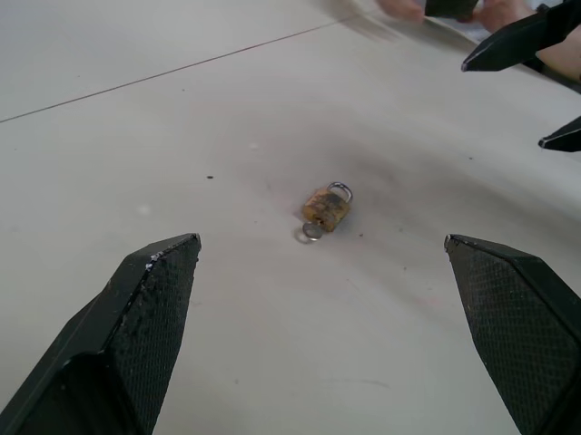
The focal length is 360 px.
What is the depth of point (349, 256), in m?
0.219
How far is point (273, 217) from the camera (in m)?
0.227
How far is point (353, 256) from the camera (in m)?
0.220
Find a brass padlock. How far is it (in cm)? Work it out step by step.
Pixel: (325, 208)
Endpoints: (310, 197), (339, 222)
Size in the image = sqrt((339 - 310)**2 + (222 - 197)**2) = 38 px
True size ~ 2.5 cm
Distance = focal length * true size / size in the image = 360 * 2.5 / 38 = 23.7 cm
